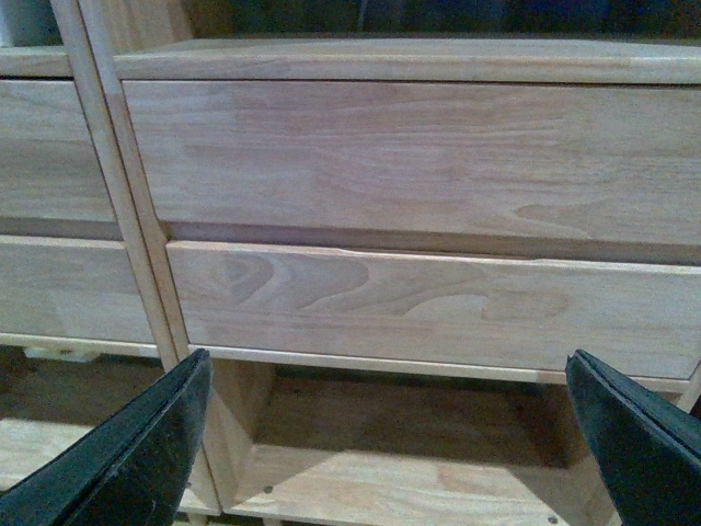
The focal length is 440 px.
Give a pixel on any drawers, and its distance along the optical axis in cm. Answer: column 438, row 219, 40 centimeters
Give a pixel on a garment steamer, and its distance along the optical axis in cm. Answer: no garment steamer in view
How far from the camera would you say the surface at column 440, row 251 is in cm? Round it. Answer: 43 centimeters
From where this photo was taken, how far away is the surface at column 181, row 418 in cm? Round it. Answer: 8 centimeters
